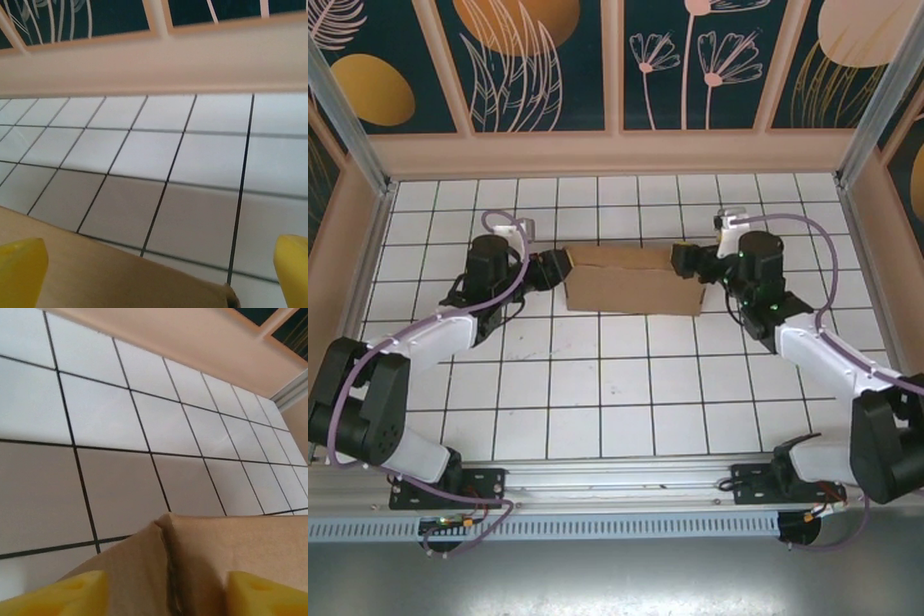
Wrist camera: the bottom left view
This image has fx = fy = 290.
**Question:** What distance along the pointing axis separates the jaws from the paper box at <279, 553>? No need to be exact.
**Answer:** 0.03 meters

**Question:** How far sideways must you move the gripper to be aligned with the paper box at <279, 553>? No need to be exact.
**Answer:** right: 0.05 meters

